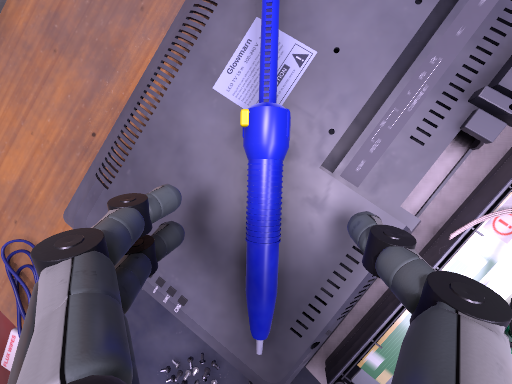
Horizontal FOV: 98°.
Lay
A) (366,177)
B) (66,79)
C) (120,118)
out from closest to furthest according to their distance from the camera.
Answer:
(366,177) → (120,118) → (66,79)

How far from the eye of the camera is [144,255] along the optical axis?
10.3 centimetres

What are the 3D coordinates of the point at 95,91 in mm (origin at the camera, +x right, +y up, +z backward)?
(-197, 124, -275)

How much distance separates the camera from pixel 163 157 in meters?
0.197

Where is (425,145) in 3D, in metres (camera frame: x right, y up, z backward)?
(0.130, 0.036, -0.172)

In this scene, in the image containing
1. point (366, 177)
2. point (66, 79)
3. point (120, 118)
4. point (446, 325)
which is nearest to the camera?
point (446, 325)

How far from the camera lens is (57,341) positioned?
0.040 meters

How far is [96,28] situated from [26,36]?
0.107 meters

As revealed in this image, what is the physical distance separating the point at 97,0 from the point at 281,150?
0.316 m

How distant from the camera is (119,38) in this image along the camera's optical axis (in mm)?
268

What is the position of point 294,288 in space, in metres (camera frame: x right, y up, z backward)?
(0.031, -0.077, -0.179)

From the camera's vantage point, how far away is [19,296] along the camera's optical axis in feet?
0.966

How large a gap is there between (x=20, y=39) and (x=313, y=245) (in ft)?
1.461

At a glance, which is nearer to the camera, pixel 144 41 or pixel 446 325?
pixel 446 325

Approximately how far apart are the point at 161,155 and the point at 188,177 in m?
0.032

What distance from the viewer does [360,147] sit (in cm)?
18.0

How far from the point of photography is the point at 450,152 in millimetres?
188

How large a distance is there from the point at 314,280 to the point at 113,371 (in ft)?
0.520

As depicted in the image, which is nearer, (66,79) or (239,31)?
(239,31)

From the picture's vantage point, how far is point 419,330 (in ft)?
0.196

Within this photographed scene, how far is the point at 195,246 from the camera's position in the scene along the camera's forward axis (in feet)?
0.634

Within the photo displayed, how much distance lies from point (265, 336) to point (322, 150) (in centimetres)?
14.8
